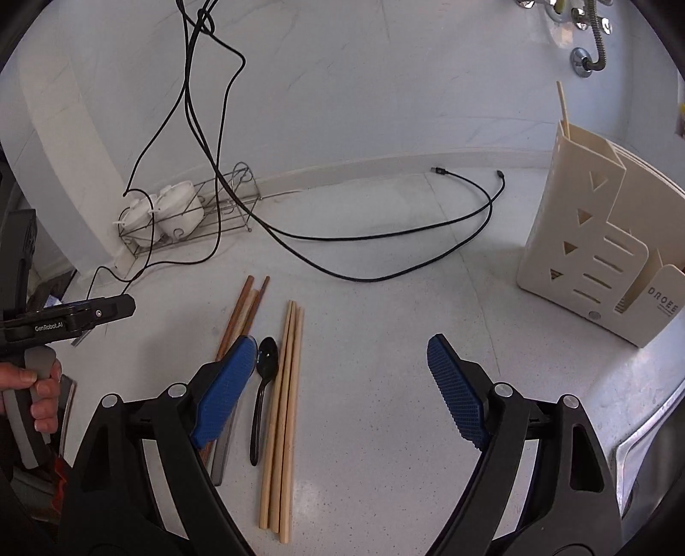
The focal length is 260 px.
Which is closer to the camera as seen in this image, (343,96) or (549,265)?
(549,265)

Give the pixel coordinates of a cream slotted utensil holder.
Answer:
(595,257)

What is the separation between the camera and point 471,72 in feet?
0.938

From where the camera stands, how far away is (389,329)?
0.247 m

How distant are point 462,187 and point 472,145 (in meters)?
0.097

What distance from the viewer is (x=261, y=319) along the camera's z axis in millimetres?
285

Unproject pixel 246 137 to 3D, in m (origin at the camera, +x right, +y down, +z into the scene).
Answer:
(-0.159, -0.225, 0.387)

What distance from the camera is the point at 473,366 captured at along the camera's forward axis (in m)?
0.083

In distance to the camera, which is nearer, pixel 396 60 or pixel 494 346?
pixel 494 346

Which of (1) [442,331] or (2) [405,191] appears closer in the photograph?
(1) [442,331]

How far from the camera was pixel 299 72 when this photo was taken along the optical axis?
0.306 metres

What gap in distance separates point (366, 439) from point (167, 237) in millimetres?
506

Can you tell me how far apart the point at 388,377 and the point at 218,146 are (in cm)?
41.8

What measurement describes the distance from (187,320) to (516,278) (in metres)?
0.404

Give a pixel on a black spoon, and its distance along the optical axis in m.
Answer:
[266,364], 0.233 m

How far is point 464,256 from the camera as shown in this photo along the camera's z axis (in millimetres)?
285

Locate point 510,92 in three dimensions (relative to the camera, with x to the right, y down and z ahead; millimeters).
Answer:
(288, -300, 296)

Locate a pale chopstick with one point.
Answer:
(563, 107)

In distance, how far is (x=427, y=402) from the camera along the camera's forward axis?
193mm

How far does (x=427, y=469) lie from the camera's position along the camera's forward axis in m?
0.154
